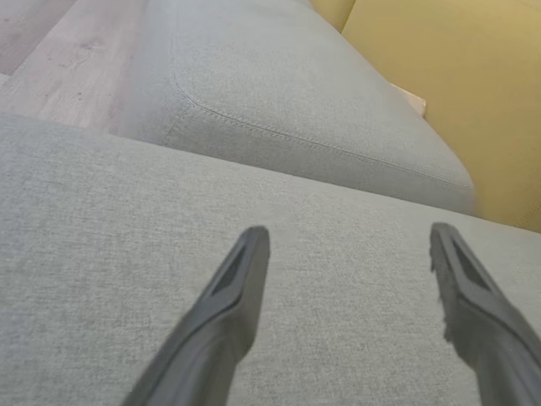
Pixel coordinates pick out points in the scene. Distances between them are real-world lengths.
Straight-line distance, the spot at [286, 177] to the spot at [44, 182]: 0.186 metres.
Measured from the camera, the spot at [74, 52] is 1.266 metres away.
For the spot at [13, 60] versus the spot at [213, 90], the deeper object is the spot at [13, 60].
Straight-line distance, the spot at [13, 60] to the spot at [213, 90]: 0.827 metres.
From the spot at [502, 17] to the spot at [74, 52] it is 1.143 metres.
